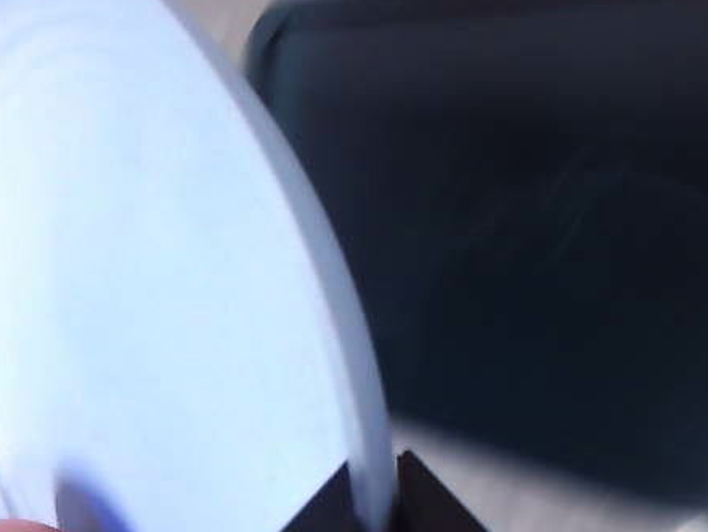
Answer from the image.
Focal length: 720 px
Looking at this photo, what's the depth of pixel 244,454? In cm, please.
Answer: 15 cm
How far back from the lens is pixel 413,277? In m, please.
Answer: 0.26 m
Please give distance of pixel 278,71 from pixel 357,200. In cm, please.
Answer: 7 cm
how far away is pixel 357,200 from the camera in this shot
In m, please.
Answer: 0.28 m
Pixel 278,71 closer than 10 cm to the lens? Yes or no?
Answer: no
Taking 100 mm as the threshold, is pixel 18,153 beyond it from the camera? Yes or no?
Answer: yes
